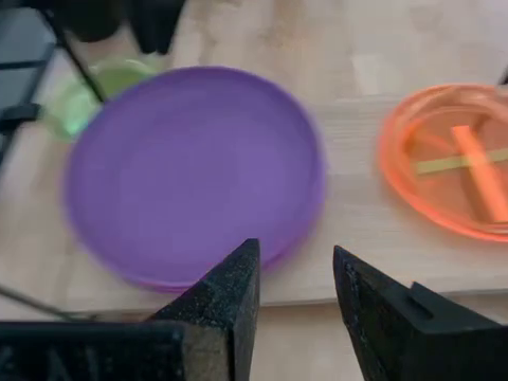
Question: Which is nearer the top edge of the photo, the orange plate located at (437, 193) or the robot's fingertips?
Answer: the orange plate located at (437, 193)

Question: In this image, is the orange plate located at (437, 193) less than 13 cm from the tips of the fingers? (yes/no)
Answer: no

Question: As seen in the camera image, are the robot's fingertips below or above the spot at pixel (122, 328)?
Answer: above

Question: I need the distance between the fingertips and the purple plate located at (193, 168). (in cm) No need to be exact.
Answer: around 19 cm

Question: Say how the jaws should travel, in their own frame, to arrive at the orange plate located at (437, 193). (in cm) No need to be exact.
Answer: 13 cm to the right; 4 cm down; 15 cm forward

